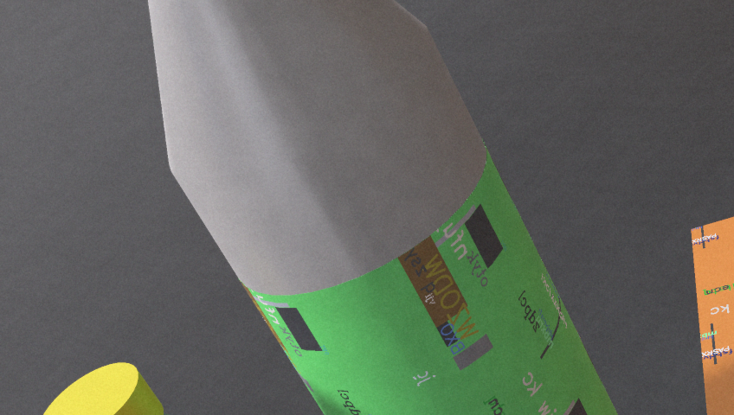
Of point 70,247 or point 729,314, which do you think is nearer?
point 729,314

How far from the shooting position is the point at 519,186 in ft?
2.065

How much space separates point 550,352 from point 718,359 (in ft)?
0.383

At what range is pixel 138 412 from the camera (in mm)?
323

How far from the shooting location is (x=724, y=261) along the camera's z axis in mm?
476

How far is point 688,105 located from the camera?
0.619 metres

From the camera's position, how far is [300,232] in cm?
30.4

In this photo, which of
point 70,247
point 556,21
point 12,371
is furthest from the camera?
point 70,247

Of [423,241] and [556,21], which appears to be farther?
[556,21]

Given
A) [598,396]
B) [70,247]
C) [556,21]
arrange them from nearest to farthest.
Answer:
[598,396], [556,21], [70,247]

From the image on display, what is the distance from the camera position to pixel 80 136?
1037 mm

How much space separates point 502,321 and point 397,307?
31 mm

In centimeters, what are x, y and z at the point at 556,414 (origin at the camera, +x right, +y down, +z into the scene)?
(5.2, 5.6, 34.3)

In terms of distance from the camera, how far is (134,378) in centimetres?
32.9

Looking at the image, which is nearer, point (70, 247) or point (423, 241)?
point (423, 241)

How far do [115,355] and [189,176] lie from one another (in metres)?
0.390

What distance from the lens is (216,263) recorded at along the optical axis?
2.352 feet

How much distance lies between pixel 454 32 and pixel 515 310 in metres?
0.535

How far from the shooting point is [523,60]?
75.4 cm

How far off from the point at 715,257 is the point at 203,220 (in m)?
0.236

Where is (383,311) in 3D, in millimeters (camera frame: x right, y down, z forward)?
(4, 26, 314)

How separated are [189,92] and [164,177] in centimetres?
57.6

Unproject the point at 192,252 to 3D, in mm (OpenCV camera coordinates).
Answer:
(-103, 27, 744)
